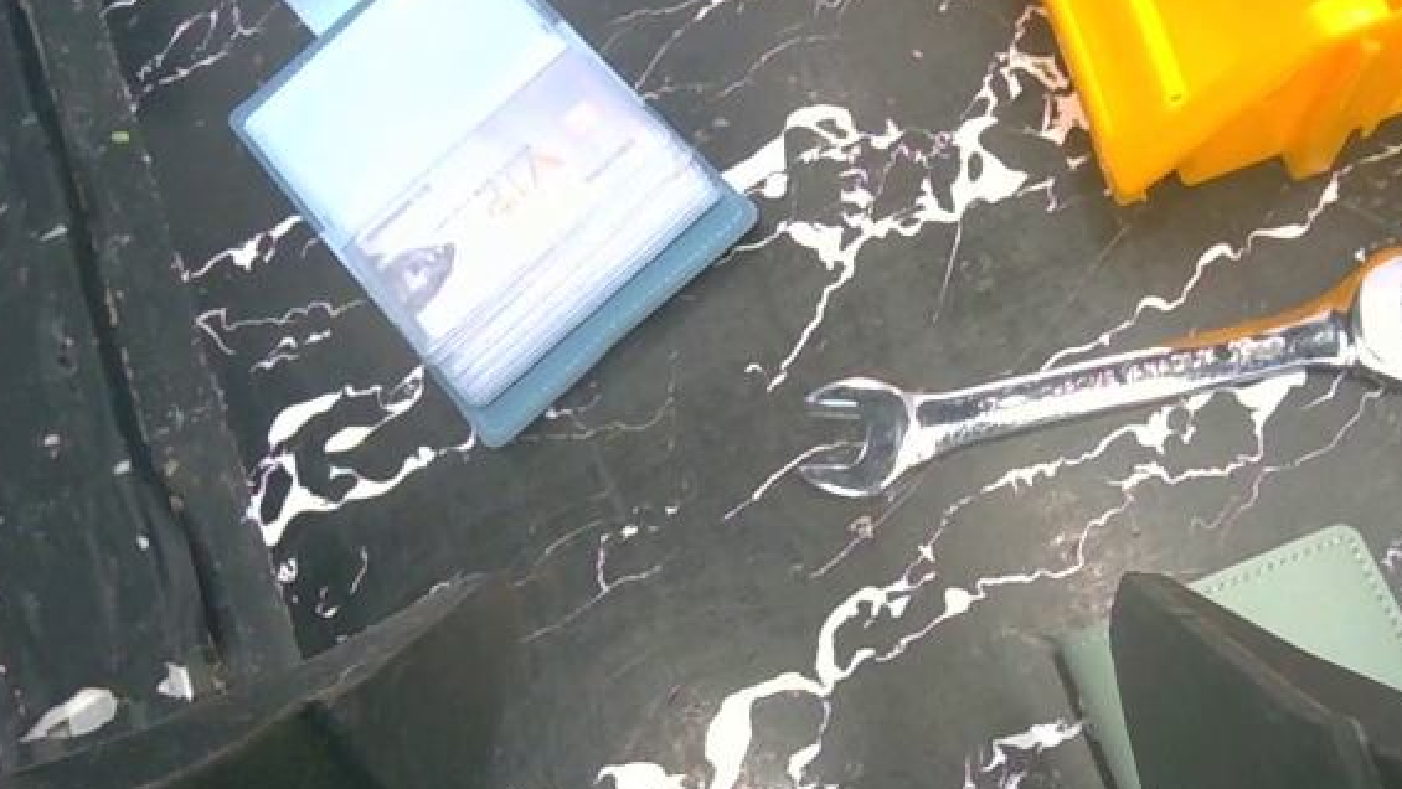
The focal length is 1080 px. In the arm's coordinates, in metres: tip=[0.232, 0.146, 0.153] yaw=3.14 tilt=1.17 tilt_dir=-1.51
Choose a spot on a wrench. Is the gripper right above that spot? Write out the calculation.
Wrench: pixel (1346, 333)
Where the gripper would land: (870, 676)
Error right in the picture ≈ 0.129 m
Error up in the picture ≈ 0.084 m
Picture right, in the arm's axes = (cos(yaw), sin(yaw)) = (cos(3.14), sin(3.14)) = (-1.000, 0.002)
Picture up, in the arm's axes = (-sin(yaw), cos(yaw)) = (-0.002, -1.000)
Move = error right * picture right + error up * picture up = 0.129 * (-1.000, 0.002) + 0.084 * (-0.002, -1.000) = (-0.129, -0.084) m
Goal = tip + move = (0.232, 0.146) + (-0.129, -0.084) = (0.103, 0.062) m
Length of the move = sqrt((-0.129)^2 + (-0.084)^2) = 0.154 m
Lined up (within 0.02 m)? 0.154 >= 0.02, so no
